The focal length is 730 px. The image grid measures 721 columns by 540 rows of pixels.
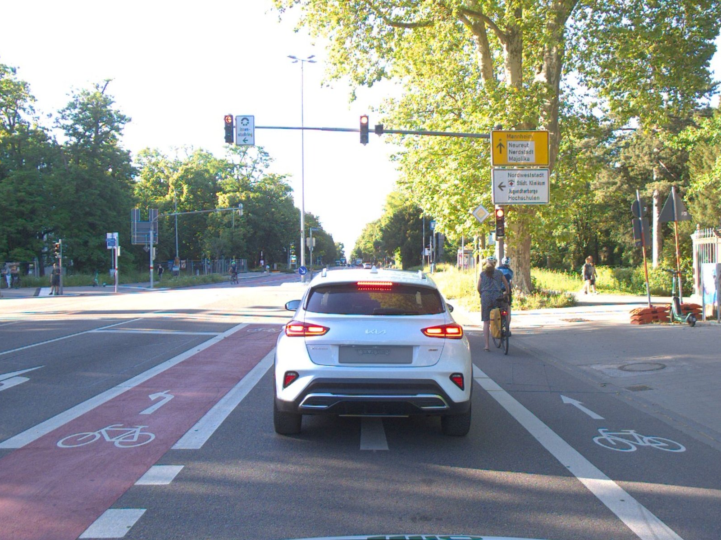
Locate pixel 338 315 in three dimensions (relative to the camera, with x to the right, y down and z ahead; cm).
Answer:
(-19, 37, 618)

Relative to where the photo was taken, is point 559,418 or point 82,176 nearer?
point 559,418

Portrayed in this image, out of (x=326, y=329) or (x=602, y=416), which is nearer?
(x=326, y=329)

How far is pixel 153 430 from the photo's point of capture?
6849 mm

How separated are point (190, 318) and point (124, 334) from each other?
426 centimetres

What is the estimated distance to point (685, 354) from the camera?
11499 millimetres

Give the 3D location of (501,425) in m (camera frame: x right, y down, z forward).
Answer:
(1.35, 1.43, 6.96)

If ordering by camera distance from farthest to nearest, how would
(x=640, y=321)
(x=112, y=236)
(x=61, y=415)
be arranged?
(x=112, y=236), (x=640, y=321), (x=61, y=415)

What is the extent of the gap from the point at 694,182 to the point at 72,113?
57.3 meters

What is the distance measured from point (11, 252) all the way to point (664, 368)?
200 ft

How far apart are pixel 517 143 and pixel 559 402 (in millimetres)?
14884

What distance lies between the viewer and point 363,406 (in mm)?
6038

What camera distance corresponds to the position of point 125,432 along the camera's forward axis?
685cm

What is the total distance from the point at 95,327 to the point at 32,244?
49.2 m

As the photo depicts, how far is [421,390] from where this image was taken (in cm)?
602

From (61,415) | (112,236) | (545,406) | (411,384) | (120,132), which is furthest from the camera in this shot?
(120,132)

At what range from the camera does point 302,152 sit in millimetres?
48033

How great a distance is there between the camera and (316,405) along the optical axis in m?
6.08

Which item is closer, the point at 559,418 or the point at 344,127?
the point at 559,418

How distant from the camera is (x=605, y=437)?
6.67 meters

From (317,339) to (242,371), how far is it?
472 cm

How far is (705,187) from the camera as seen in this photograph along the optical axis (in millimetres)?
18149

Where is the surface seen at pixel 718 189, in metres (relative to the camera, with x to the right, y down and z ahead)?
(8.67, -1.87, 17.31)
